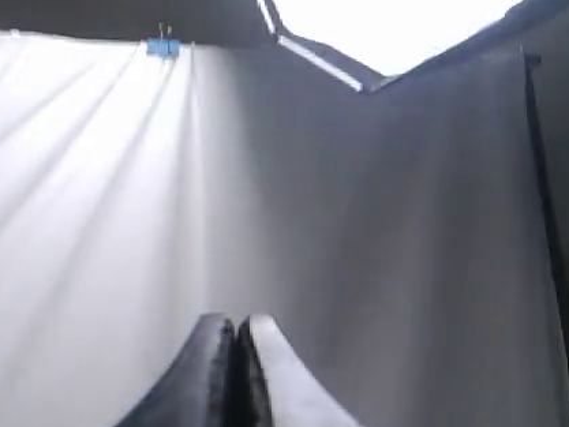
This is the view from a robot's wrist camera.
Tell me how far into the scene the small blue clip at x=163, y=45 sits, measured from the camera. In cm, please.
107.8 centimetres
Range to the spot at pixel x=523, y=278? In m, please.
0.899 metres
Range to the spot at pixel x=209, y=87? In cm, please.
105.6 centimetres
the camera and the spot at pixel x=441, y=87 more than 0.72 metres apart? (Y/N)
Y
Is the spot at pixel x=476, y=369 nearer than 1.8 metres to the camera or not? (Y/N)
Y
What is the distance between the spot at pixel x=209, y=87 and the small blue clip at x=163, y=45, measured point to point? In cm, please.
11.0 centimetres
